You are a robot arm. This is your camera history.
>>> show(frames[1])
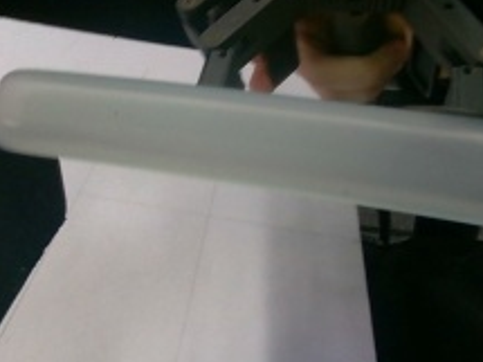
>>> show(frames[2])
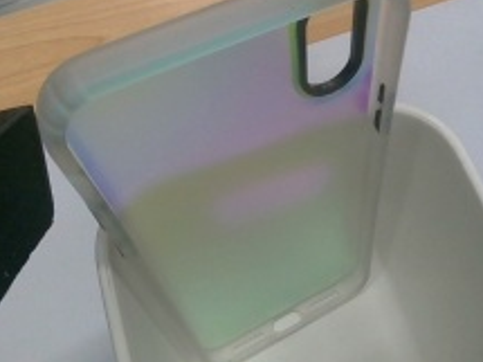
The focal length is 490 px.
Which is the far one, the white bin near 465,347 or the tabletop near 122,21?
The tabletop is more distant.

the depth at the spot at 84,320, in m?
Roughly 0.207 metres from the viewpoint.

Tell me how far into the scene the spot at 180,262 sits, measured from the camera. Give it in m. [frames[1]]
I'd say 0.313 metres.

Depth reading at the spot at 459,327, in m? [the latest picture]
0.152 metres, roughly.

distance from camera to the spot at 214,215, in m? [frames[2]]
Looks like 0.132 metres.

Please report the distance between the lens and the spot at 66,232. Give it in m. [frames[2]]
Depth: 0.222 metres.

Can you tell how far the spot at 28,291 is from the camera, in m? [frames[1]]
Close to 0.282 metres.

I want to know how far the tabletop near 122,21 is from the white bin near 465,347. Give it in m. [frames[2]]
Around 0.249 metres.

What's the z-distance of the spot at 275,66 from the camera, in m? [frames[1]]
I'd estimate 0.212 metres.

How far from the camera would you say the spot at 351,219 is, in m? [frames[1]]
0.367 metres from the camera.

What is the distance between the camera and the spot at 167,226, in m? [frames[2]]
Approximately 0.125 metres.

